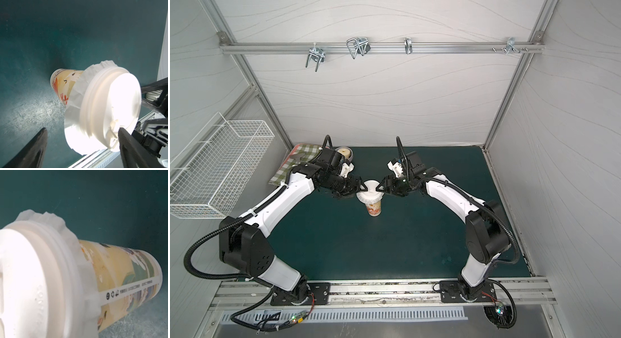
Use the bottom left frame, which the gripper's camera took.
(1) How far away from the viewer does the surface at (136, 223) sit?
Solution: 26.1 centimeters
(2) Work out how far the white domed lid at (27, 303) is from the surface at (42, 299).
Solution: 1.1 centimeters
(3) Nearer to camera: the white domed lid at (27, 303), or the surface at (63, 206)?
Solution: The white domed lid at (27, 303)
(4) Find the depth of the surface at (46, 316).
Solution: 9.3 centimeters
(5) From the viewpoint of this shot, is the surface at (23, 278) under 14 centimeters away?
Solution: Yes
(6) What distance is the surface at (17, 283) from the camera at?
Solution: 10.1 centimeters
